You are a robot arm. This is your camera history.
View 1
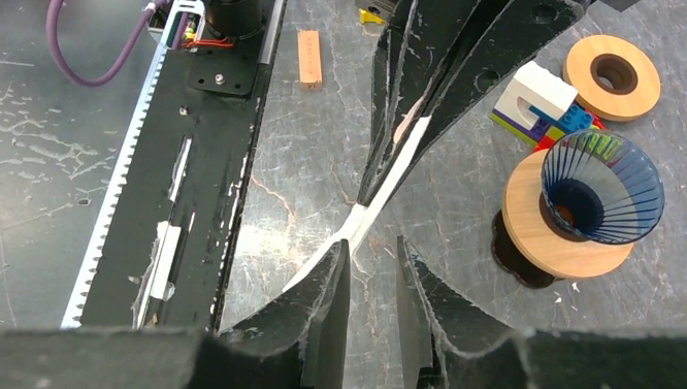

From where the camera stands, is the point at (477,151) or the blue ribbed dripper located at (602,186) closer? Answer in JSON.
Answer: {"answer": "blue ribbed dripper located at (602,186)"}
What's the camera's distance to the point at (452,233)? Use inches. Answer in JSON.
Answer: {"answer_in": 18.2}
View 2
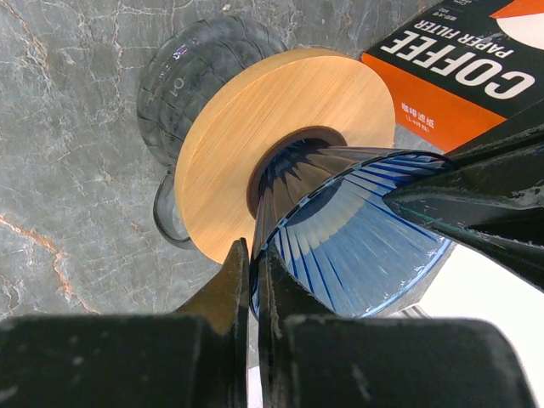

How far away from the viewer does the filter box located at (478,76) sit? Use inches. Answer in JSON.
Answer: {"answer_in": 9.2}
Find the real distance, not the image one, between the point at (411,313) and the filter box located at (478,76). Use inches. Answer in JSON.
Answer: {"answer_in": 23.1}
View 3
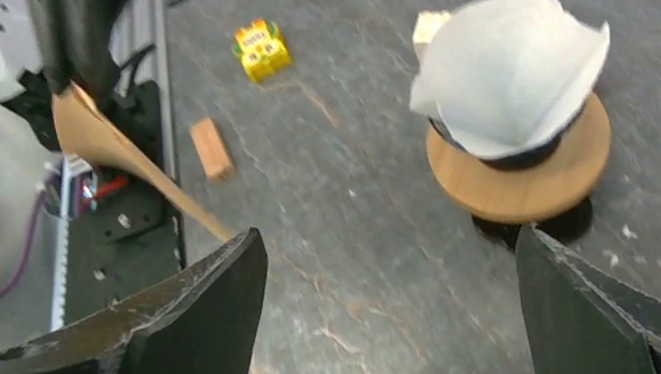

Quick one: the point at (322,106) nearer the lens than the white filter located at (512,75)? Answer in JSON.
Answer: {"answer": false}
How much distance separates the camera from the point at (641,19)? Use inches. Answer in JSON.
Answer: {"answer_in": 19.5}
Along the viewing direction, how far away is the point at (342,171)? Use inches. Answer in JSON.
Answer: {"answer_in": 20.7}
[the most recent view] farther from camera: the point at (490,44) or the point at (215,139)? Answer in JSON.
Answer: {"answer": "point at (215,139)"}
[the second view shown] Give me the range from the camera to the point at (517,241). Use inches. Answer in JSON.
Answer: {"answer_in": 4.9}
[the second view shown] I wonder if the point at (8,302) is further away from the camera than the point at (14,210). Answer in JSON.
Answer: {"answer": true}
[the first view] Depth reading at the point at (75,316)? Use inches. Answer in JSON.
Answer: {"answer_in": 16.3}
